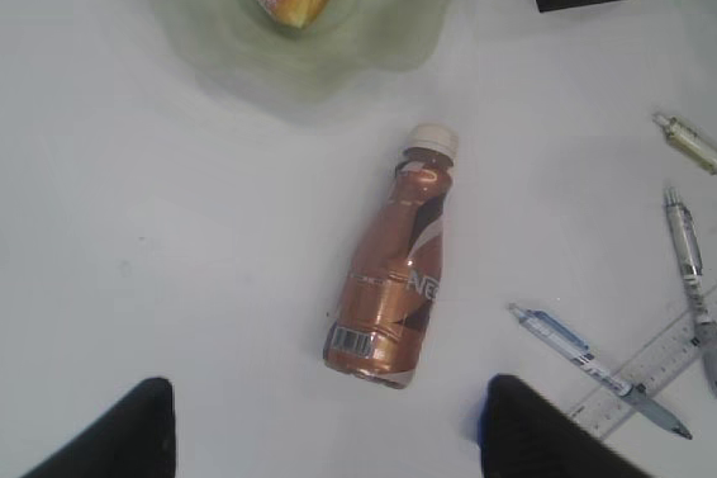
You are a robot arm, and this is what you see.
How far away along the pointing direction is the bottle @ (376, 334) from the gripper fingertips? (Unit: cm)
~22.0 cm
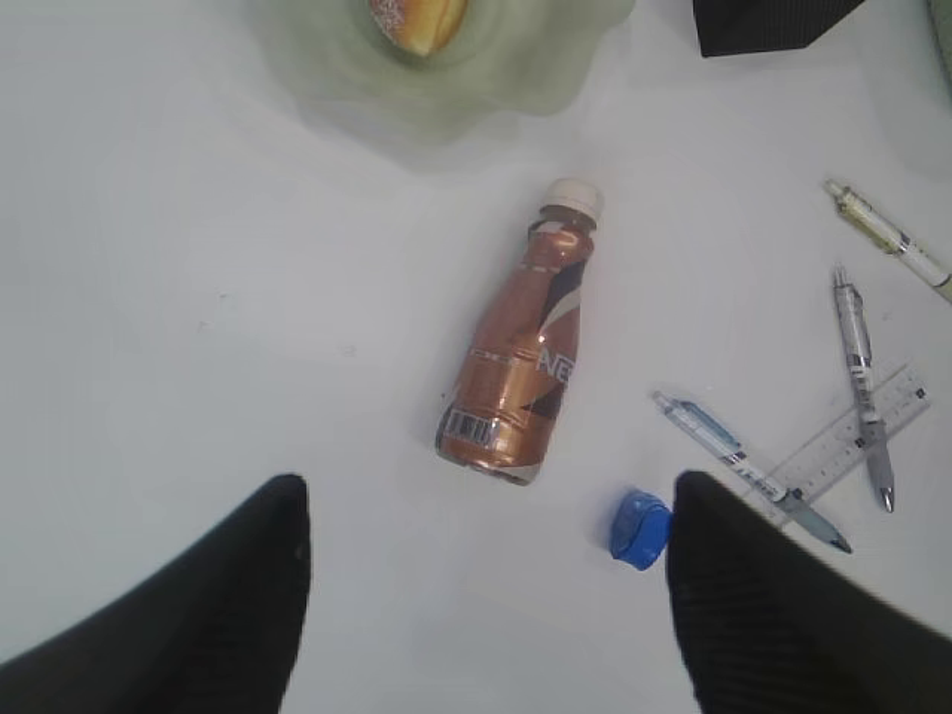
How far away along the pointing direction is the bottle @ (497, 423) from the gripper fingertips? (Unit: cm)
~22.0 cm
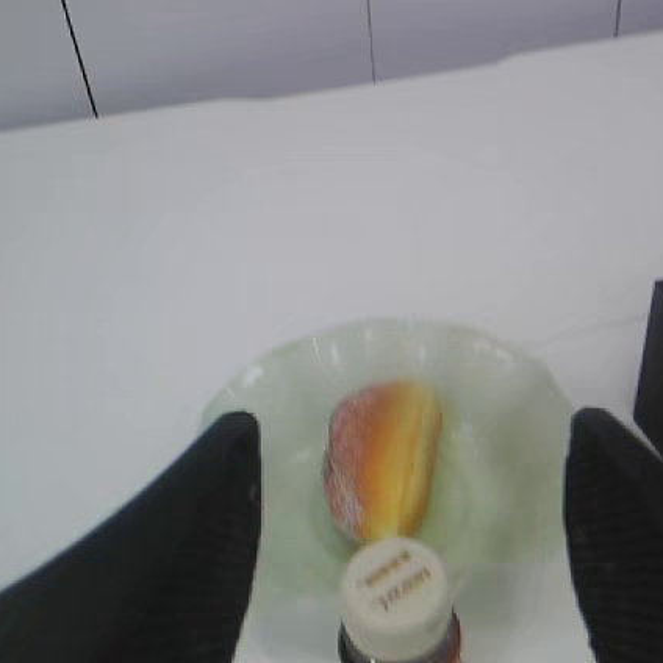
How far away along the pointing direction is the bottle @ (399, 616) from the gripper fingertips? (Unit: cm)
~6.3 cm
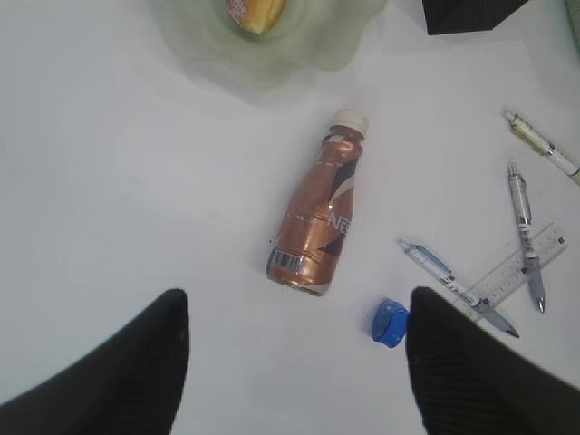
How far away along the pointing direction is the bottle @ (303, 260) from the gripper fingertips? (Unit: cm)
~21.8 cm
